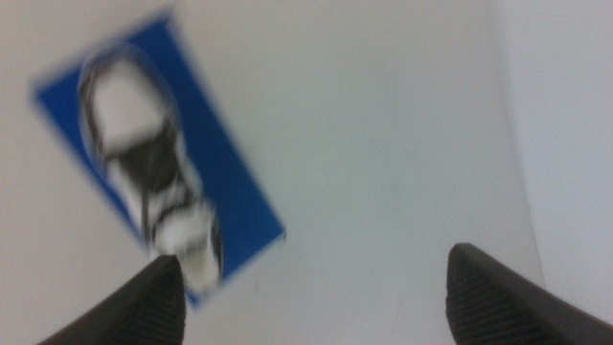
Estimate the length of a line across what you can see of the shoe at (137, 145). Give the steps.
Actual span ≈ 16.6 cm
Edges: (104, 51), (189, 289)
Span in the image = sqrt((189 - 104)^2 + (289 - 51)^2) = 253 px
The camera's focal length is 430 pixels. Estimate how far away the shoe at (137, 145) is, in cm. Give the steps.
Depth = focal length * actual span / span in the image = 430 * 16.6 / 253 = 28.2 cm
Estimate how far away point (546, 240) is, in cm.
56.4
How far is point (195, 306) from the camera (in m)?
0.358
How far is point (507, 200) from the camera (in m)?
0.527
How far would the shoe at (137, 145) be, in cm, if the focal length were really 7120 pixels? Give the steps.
Depth = focal length * actual span / span in the image = 7120 * 16.6 / 253 = 467.2 cm
